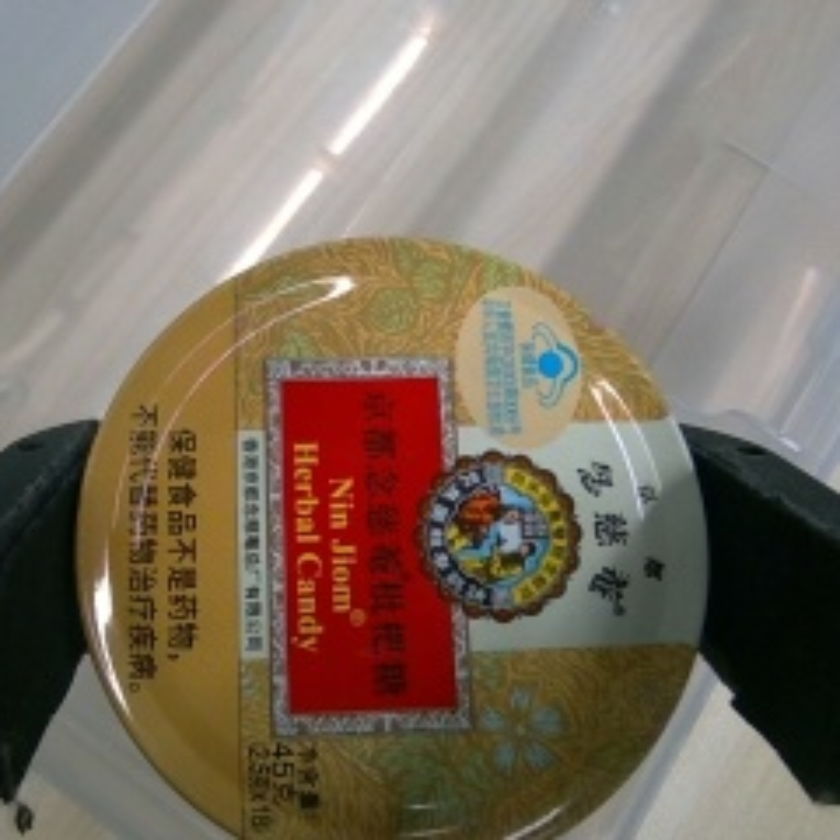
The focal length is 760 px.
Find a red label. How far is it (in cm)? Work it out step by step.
Position in the image: (365, 614)
Endpoints: (355, 379), (372, 711)
Span in pixels = √((372 - 355)² + (711 - 379)²) = 332 px
Physical span ≈ 3.4 cm
Distance from the camera = focal length × physical span / span in pixels = 760 × 3.4 / 332 = 7.8 cm
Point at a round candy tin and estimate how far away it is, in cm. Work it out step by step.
Position in the image: (397, 565)
Endpoints: (82, 537), (701, 537)
Span in pixels = 701 - 82 = 619 px
Physical span ≈ 6.6 cm
Distance from the camera = focal length × physical span / span in pixels = 760 × 6.6 / 619 = 8.1 cm
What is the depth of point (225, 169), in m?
0.230
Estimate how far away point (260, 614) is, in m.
0.078
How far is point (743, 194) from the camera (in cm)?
23.0
